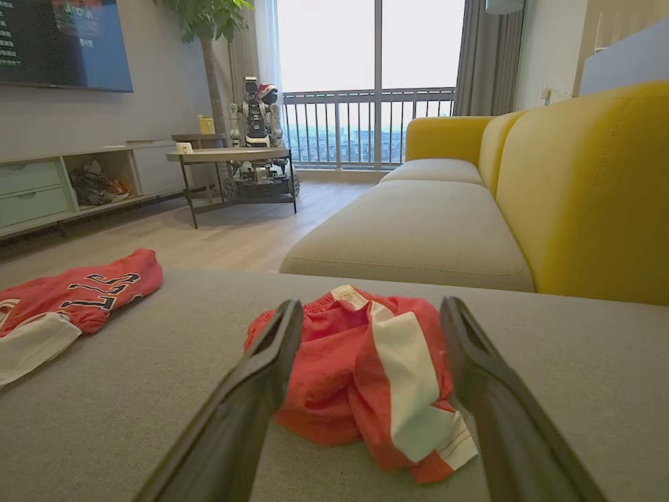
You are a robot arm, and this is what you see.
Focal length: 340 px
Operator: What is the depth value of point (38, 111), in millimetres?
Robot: About 2324 mm from the camera.
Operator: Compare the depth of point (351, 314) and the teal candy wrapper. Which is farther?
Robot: I can't tell, because I don't see any teal candy wrapper.
